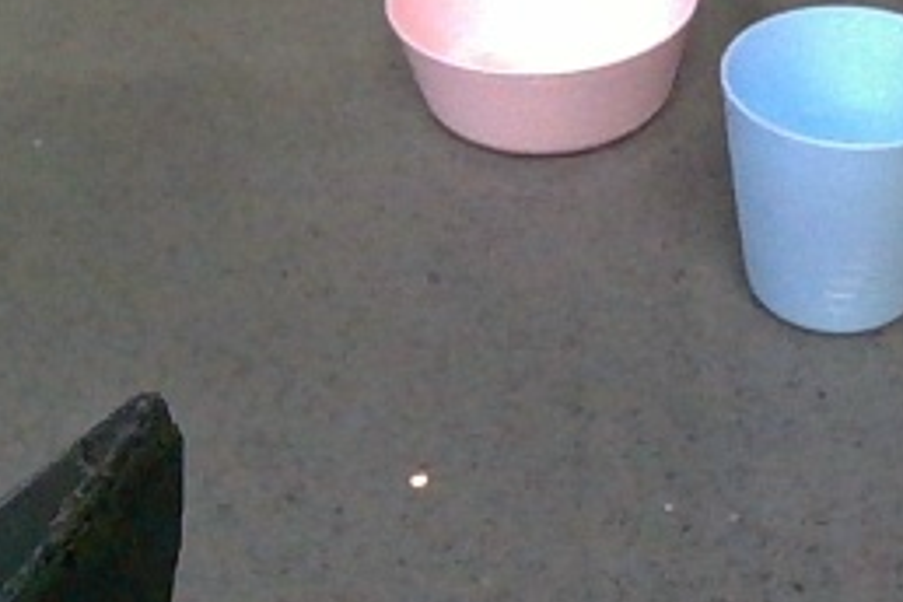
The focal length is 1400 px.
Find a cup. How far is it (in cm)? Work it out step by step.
Pixel: (852, 99)
Edges: (850, 8), (850, 330)
Size in pixels = 330 - 8 = 322 px
Physical size ~ 10.3 cm
Distance = focal length * physical size / size in pixels = 1400 * 10.3 / 322 = 44.8 cm
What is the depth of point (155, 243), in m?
0.479
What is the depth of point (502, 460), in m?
0.394
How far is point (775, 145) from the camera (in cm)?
39.8
